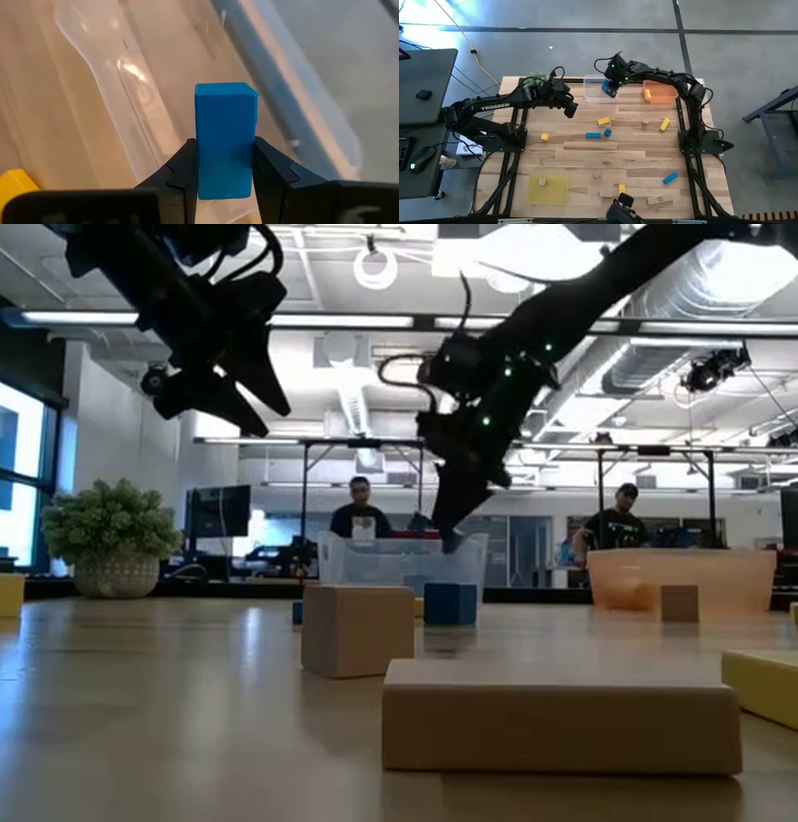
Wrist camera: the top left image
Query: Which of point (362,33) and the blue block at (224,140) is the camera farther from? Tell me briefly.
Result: Point (362,33), I'd say.
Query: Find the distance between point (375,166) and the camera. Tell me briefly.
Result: Estimated at 20.2 centimetres.
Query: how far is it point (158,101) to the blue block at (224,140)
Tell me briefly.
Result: Estimated: 12.8 centimetres.
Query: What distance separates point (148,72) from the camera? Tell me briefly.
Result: About 21.3 centimetres.
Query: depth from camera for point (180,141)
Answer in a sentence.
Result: Point (180,141) sits about 20.1 centimetres away.
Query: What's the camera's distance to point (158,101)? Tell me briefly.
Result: Maybe 20.7 centimetres.
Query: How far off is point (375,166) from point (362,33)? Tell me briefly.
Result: Looks like 14.9 centimetres.
